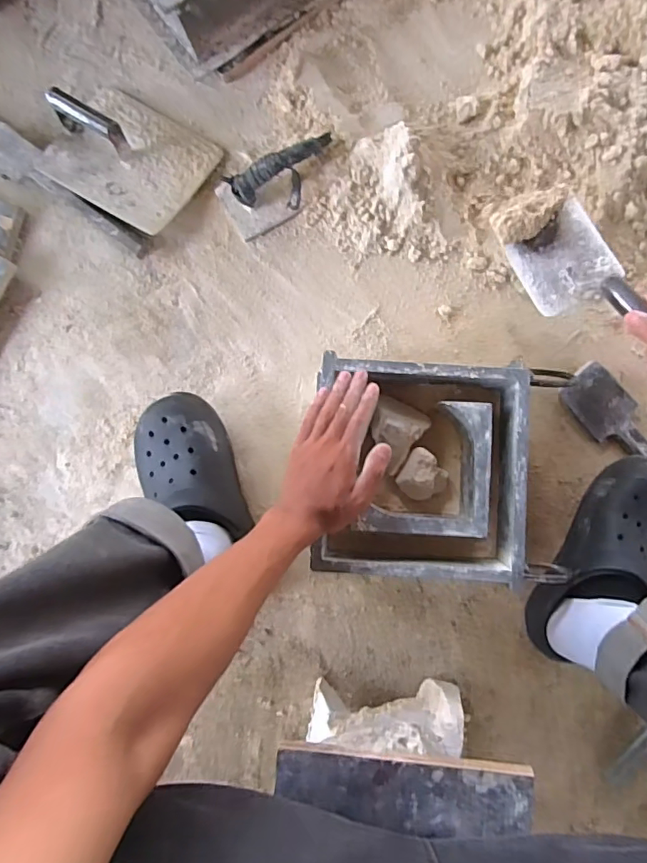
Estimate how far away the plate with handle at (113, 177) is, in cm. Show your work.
Endpoints: (58, 137), (182, 210)
Real size ≈ 19.8 cm
Apparent size = √((182 − 58)² + (210 − 137)²) = 144 px
Focal length ≈ 520 px
Distance from the camera = focal length × real size / apparent size = 520 × 19.8 / 144 = 71.5 cm
